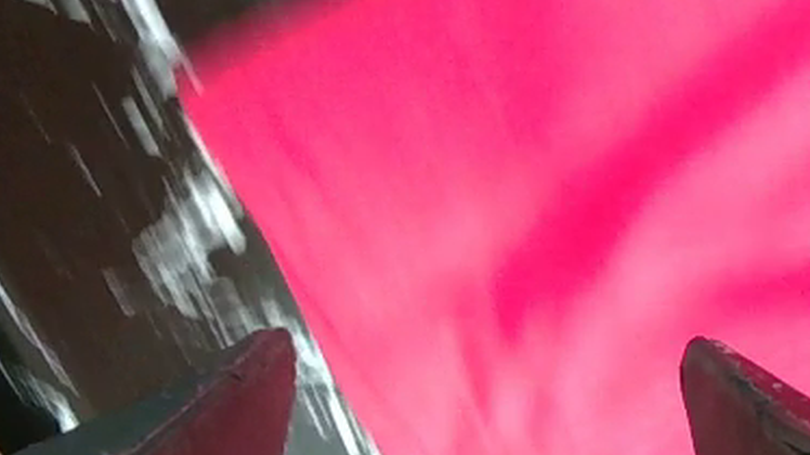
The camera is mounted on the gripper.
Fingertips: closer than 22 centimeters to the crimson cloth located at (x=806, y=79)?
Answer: Yes.
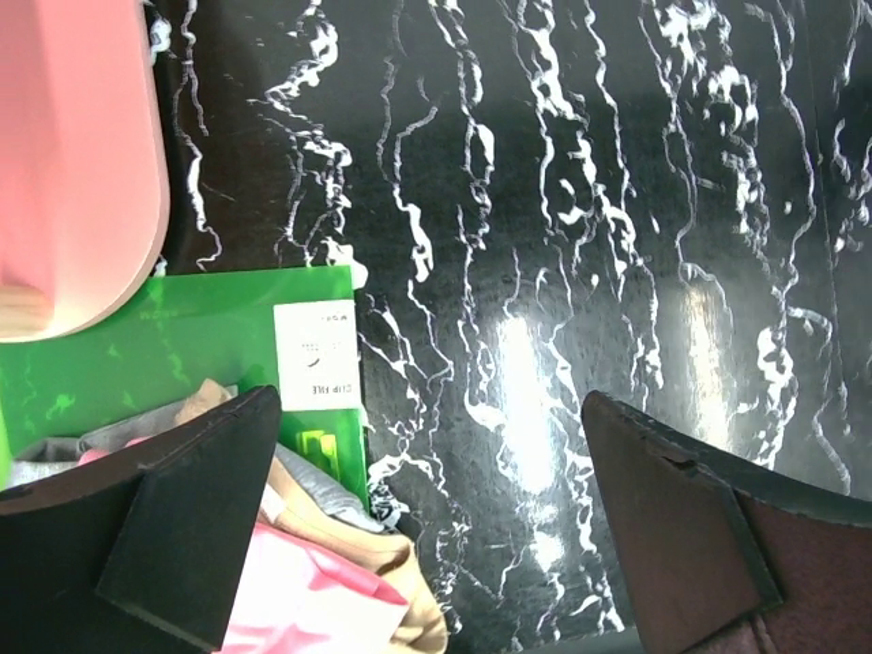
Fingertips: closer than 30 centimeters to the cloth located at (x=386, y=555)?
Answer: Yes.
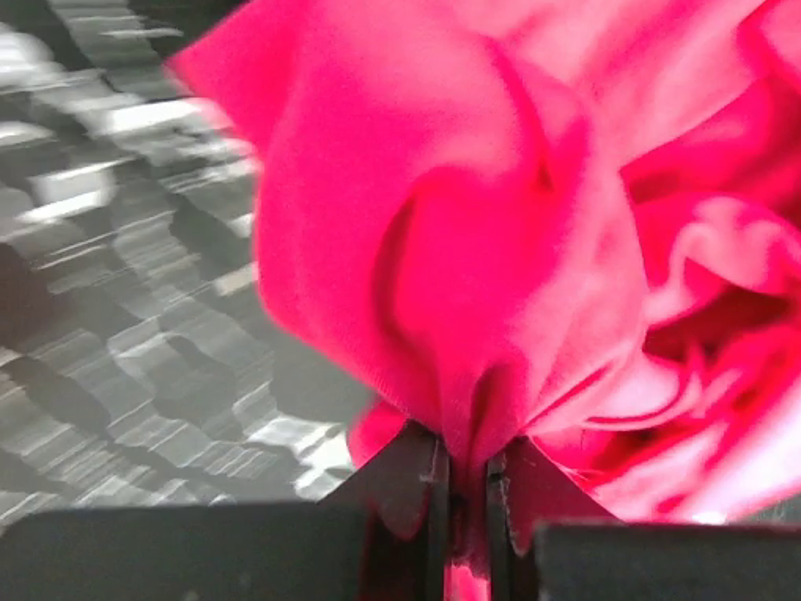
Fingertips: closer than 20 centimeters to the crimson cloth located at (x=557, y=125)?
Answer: Yes.
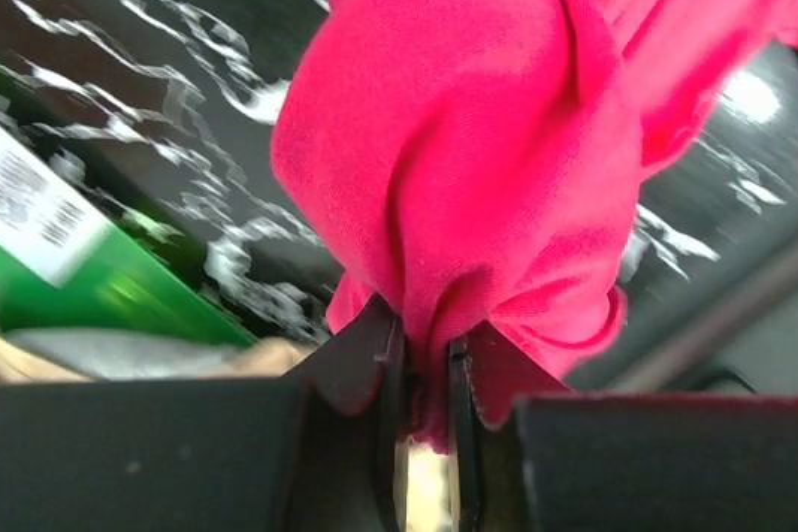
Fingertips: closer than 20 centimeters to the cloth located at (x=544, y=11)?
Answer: Yes.
